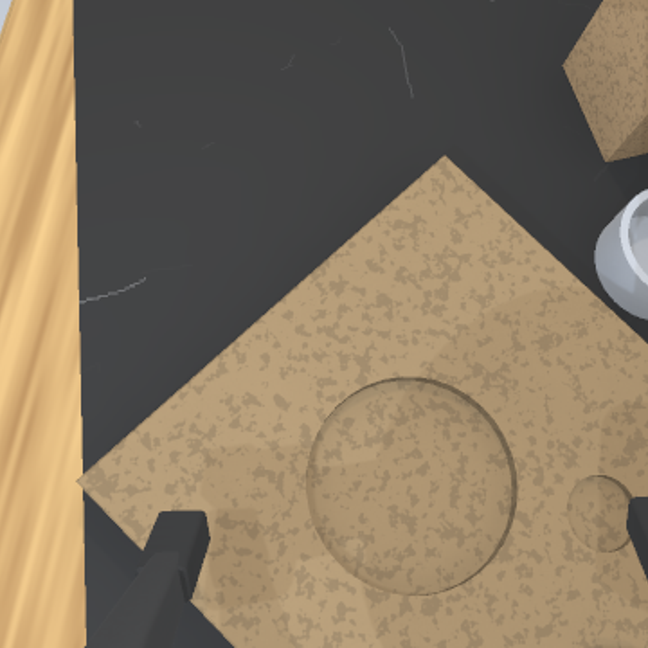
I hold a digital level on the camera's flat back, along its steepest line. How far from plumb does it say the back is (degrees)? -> 71 deg
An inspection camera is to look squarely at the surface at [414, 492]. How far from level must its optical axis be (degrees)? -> 90 deg
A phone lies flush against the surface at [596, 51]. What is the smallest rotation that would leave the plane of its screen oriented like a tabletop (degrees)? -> 90 deg
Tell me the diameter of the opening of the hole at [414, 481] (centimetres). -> 5 centimetres
